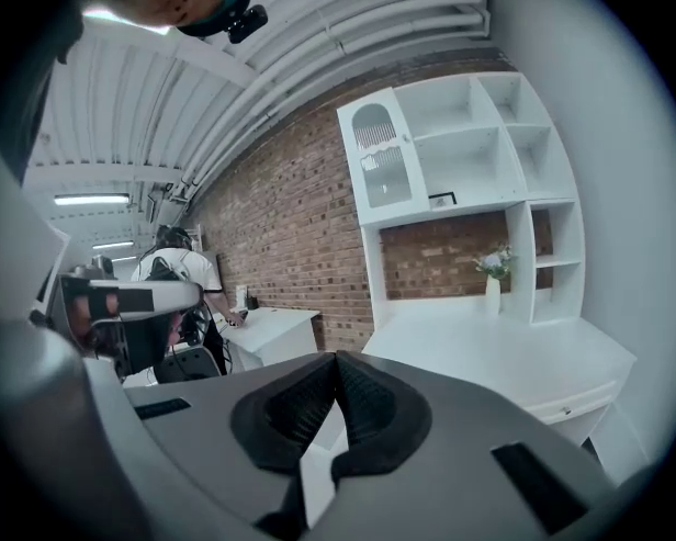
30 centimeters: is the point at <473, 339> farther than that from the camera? Yes.
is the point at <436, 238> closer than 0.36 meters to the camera No.
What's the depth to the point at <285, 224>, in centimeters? 130.9 centimeters.
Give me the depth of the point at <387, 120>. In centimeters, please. 55.9 centimeters.
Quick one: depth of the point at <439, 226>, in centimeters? 80.3 centimeters.
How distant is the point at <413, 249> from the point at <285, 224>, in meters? 0.995 meters.
